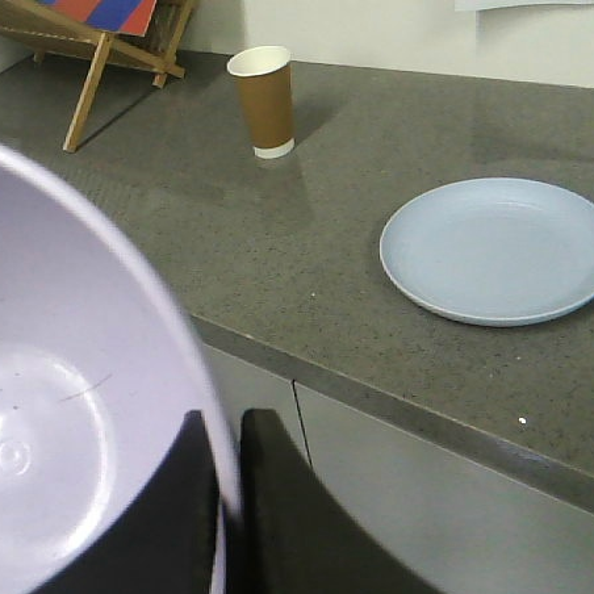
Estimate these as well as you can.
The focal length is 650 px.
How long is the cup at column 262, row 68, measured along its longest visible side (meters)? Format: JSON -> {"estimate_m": 0.149}
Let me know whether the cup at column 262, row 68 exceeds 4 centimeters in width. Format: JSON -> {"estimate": true}
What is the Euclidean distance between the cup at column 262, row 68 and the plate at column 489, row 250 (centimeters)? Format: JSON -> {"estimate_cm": 42.2}
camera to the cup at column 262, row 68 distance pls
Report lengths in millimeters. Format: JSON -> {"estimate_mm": 914}
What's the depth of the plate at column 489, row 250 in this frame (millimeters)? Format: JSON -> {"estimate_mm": 685}
